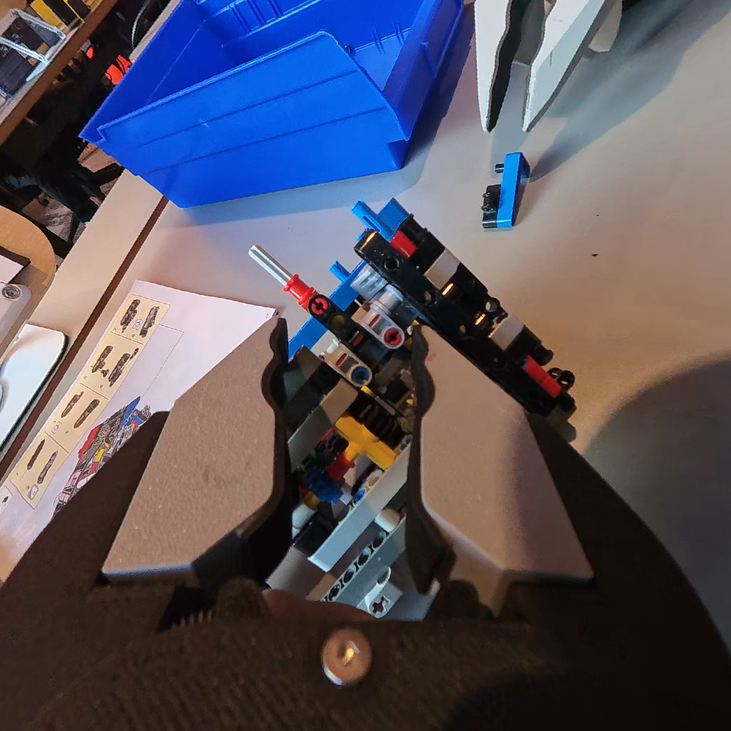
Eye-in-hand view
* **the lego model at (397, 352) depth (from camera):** 14.2 cm
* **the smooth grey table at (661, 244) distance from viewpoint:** 19.1 cm
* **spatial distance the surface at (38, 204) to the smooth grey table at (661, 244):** 410.2 cm
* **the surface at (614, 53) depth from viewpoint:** 25.8 cm
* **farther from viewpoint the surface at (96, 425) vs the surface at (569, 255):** The surface at (96, 425)
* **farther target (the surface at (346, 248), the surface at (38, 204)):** The surface at (38, 204)
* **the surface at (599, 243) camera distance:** 20.5 cm
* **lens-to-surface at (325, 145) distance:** 29.4 cm
